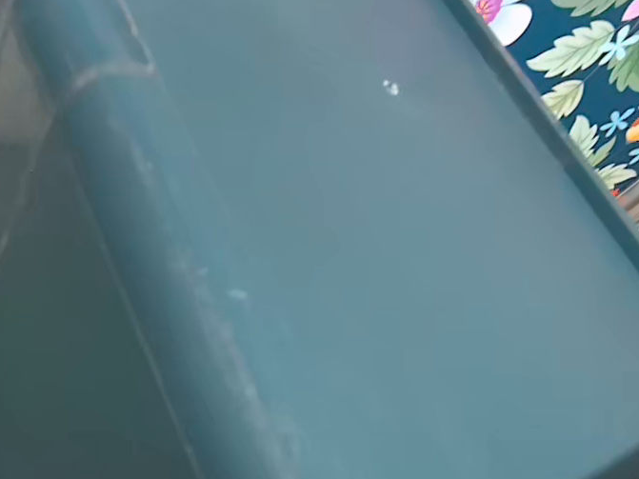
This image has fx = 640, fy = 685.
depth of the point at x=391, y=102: 7 inches
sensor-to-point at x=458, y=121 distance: 8 inches
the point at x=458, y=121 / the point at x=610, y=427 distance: 3 inches
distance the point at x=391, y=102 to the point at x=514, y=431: 3 inches
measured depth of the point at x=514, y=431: 5 inches
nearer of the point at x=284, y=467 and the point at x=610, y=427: The point at x=284, y=467
